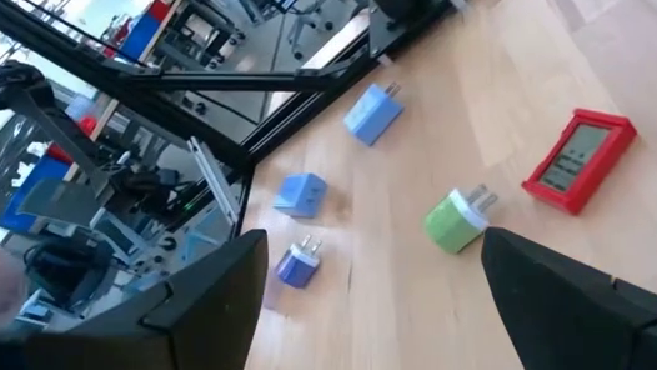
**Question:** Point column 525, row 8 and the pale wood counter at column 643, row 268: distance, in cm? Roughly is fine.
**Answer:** Estimated: 26 centimeters.

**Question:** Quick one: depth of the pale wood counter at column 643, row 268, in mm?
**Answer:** About 196 millimeters.

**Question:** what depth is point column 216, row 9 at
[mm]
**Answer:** Maybe 5163 millimeters.

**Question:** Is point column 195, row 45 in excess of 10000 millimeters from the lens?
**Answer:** No.

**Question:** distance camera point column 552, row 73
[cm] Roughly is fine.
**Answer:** Around 30 centimeters.

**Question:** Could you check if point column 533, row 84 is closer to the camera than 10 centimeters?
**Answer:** No.

